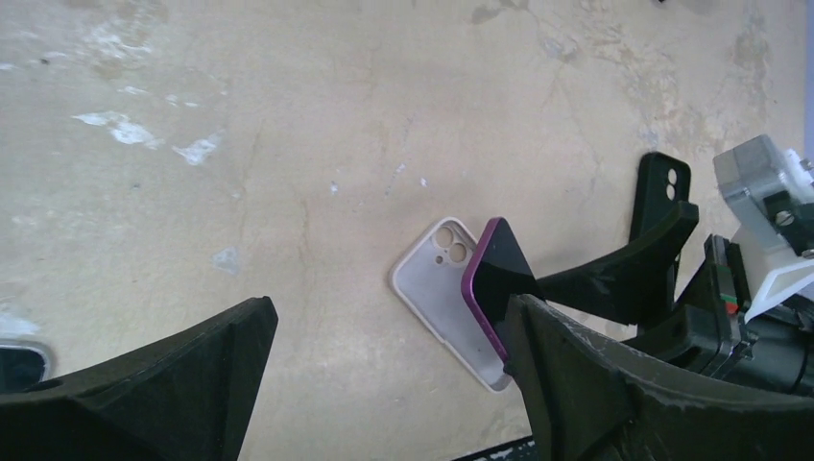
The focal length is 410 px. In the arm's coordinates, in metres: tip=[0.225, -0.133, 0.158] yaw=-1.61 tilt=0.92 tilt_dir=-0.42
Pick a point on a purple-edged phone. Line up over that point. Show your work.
Purple-edged phone: at (498, 278)
Where the gripper would land: (306, 271)
Error right in the image ~ 0.110 m
Error up in the image ~ -0.003 m
Image right, in the arm's axes = (cos(yaw), sin(yaw)) = (cos(-1.61), sin(-1.61)) = (-0.039, -0.999)
Image up, in the arm's axes = (-sin(yaw), cos(yaw)) = (0.999, -0.039)
Move = error right * image right + error up * image up = 0.110 * (-0.039, -0.999) + (-0.003) * (0.999, -0.039) = (-0.007, -0.110) m
Goal = tip + move = (0.225, -0.133) + (-0.007, -0.110) = (0.218, -0.243) m
Distance to move = sqrt((-0.007)**2 + (-0.110)**2) = 0.110 m
Already lined up (within 0.02 m)? 0.110 >= 0.02, so no
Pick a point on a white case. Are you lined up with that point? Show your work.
White case: at (425, 276)
Where the gripper would land: (306, 271)
Error right in the image ~ 0.092 m
Error up in the image ~ -0.007 m
Image right, in the arm's axes = (cos(yaw), sin(yaw)) = (cos(-1.61), sin(-1.61)) = (-0.039, -0.999)
Image up, in the arm's axes = (-sin(yaw), cos(yaw)) = (0.999, -0.039)
Move = error right * image right + error up * image up = 0.092 * (-0.039, -0.999) + (-0.007) * (0.999, -0.039) = (-0.011, -0.092) m
Goal = tip + move = (0.225, -0.133) + (-0.011, -0.092) = (0.214, -0.225) m
Distance to move = sqrt((-0.011)**2 + (-0.092)**2) = 0.093 m
Lined up (within 0.02 m)? 0.093 >= 0.02, so no
